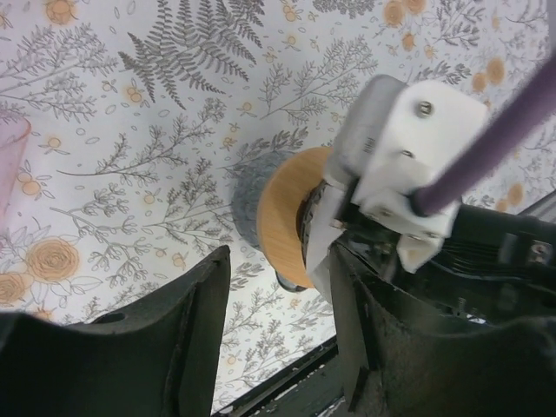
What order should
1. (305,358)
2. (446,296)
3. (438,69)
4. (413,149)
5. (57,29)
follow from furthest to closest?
(438,69), (305,358), (57,29), (446,296), (413,149)

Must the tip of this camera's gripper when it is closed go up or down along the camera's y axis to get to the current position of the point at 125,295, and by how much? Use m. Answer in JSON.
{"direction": "down", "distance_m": 0.064}

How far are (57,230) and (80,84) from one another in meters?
0.128

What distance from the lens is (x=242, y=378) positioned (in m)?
0.393

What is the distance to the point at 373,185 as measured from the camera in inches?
4.27

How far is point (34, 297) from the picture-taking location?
29.5 cm

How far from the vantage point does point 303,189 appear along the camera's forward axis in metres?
0.264

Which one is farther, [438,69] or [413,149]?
[438,69]

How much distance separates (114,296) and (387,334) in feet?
1.044

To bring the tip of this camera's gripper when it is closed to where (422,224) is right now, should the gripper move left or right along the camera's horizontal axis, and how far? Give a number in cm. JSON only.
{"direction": "right", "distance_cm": 4.4}

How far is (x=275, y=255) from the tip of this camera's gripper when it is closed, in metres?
0.120

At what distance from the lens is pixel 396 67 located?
0.424 meters

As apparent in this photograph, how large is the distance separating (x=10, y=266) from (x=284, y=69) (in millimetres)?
315

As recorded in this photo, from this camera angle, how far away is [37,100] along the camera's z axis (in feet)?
0.910

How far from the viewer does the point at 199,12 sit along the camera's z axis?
1.050ft

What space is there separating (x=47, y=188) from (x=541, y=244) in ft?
1.138

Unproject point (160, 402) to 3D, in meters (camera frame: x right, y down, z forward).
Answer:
(-0.026, 0.040, 0.070)

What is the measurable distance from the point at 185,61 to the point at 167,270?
0.670 ft

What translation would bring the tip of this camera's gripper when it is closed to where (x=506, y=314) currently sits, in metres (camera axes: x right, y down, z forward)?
(0.102, 0.028, 0.002)

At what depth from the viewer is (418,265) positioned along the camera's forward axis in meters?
0.151

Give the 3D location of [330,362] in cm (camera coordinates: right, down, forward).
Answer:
(6.1, 19.9, 44.0)

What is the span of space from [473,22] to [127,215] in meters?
0.514

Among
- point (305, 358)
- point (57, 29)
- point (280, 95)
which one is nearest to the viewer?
point (57, 29)

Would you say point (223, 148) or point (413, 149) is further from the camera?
point (223, 148)

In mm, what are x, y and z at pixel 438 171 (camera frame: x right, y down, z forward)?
(51, -12, 112)

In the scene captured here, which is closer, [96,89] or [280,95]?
[96,89]

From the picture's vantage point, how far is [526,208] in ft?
1.903
